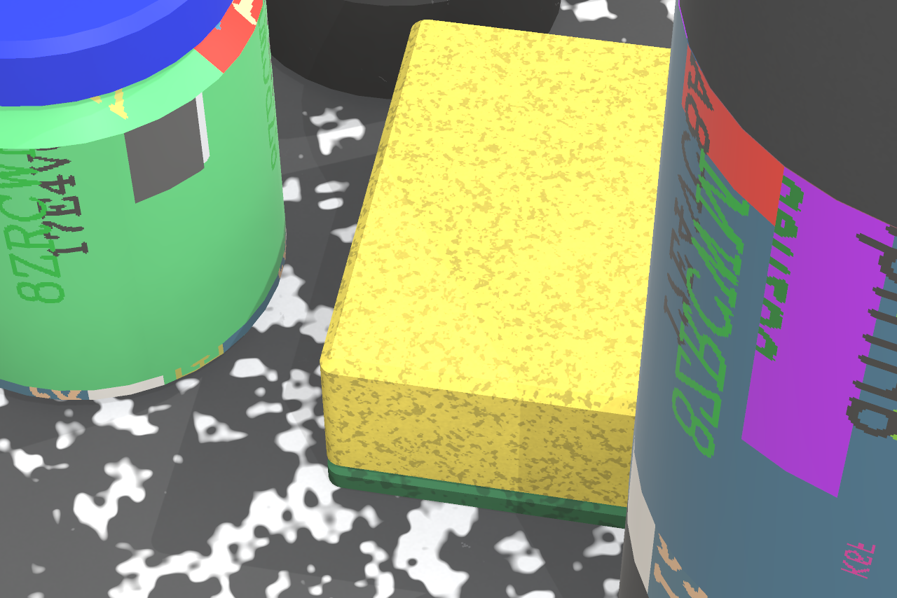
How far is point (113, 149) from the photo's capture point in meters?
0.387

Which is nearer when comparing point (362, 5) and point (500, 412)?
point (500, 412)

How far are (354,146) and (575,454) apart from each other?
109 mm

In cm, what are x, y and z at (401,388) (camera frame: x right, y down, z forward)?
(-0.8, 1.6, 40.1)

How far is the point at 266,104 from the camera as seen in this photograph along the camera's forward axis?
420mm

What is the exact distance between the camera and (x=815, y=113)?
260mm

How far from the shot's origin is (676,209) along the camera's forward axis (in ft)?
0.996

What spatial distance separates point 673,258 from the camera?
0.310 m

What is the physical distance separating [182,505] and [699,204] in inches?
6.50

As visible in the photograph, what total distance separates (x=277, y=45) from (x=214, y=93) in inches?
4.01

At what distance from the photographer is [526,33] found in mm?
455

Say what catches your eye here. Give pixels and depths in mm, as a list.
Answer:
- sponge (500, 276): 414 mm

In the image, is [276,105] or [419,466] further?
[276,105]

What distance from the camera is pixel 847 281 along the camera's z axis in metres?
0.274

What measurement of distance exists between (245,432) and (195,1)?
0.094m

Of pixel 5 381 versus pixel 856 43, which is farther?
pixel 5 381

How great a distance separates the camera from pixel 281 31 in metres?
0.489

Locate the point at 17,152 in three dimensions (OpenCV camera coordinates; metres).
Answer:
(-0.072, -0.025, 0.383)
